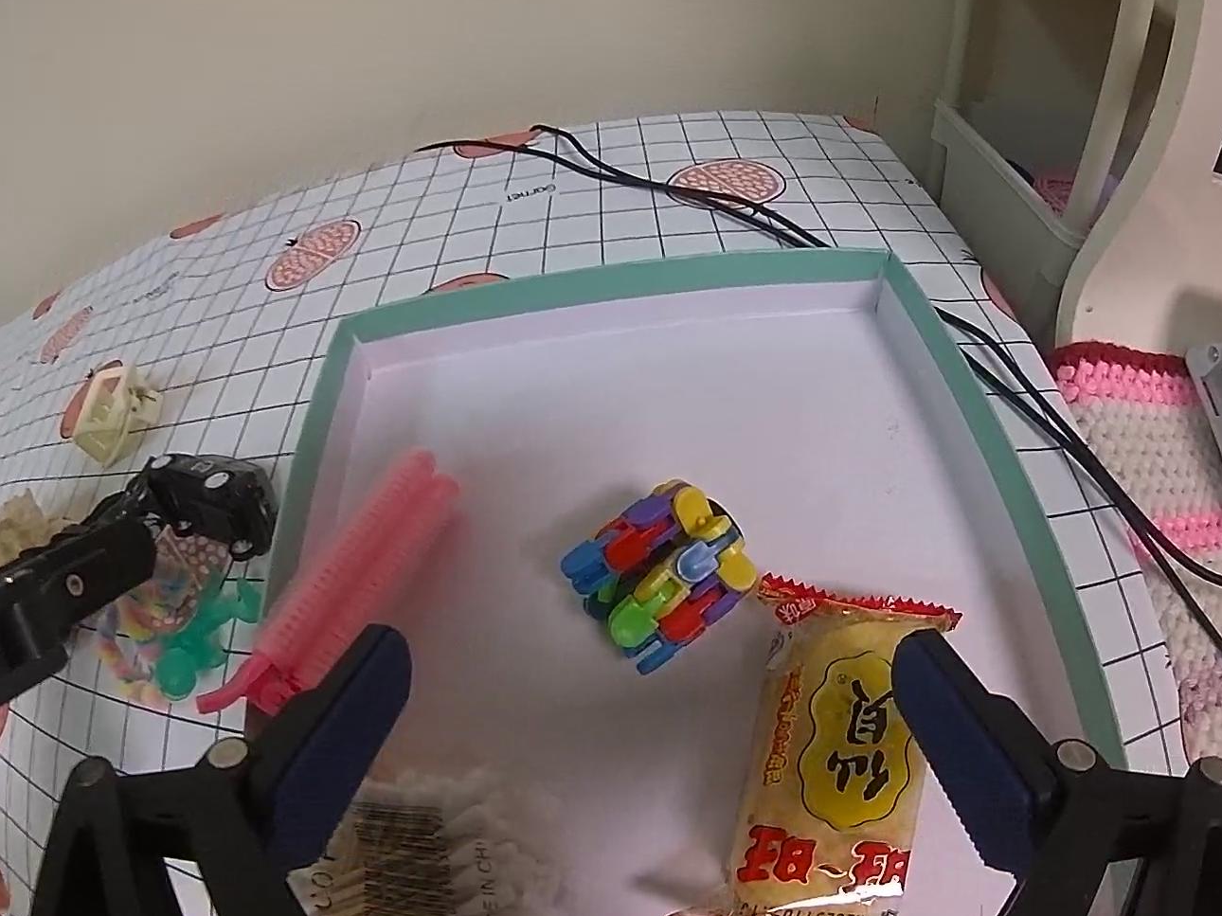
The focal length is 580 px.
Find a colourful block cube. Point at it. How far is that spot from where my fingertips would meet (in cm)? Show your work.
Where the fingertips would meet: pixel (651, 620), depth ≈ 12.9 cm
Colourful block cube: pixel (656, 573), depth ≈ 13.2 cm
Ahead = object depth − fingertip depth = 13.2 − 12.9 = 0.3 cm
Right of the fingertips ≈ 0.1 cm
Down from the fingertips ≈ -1.0 cm
Straight-line distance = √(ahead² + right² + down²) = √(0.3² + 0.1² + (-1.0)²) = 1.0 cm
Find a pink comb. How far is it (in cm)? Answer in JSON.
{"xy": [352, 558], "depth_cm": 14.3}
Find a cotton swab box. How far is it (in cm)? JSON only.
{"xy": [437, 861], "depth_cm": 9.9}
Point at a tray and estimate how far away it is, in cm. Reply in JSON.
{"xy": [958, 398], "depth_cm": 17.7}
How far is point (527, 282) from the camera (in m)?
0.211
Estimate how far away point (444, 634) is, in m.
0.161
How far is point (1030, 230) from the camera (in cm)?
28.7
